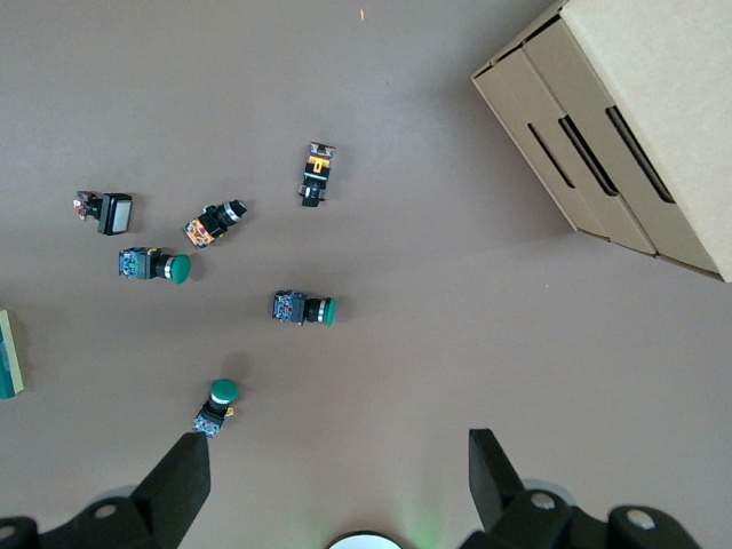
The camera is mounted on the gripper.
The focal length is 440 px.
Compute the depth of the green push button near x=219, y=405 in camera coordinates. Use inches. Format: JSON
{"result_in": 23.8}
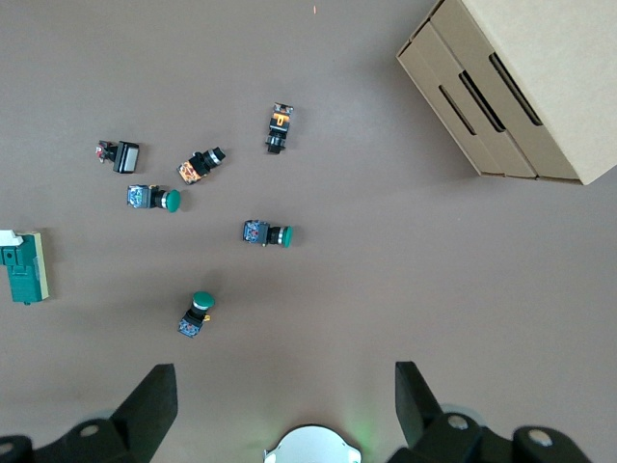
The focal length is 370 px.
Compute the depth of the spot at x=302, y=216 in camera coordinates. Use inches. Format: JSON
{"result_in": 25.3}
